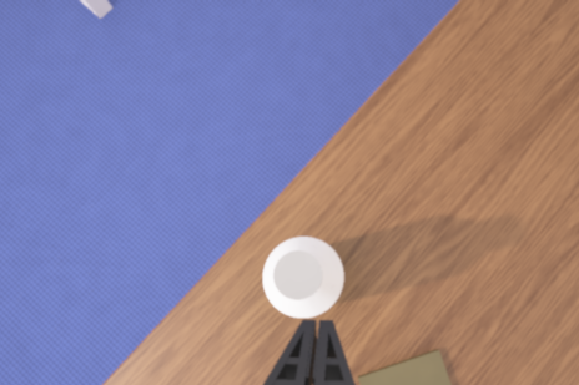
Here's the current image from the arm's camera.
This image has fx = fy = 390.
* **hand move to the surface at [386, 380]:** right by 4.6 cm, down by 20.2 cm, forward by 17.8 cm
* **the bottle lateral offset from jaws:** left by 1.8 cm
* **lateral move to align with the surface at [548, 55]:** right by 22.8 cm
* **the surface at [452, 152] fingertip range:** 33.2 cm
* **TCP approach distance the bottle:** 10.1 cm
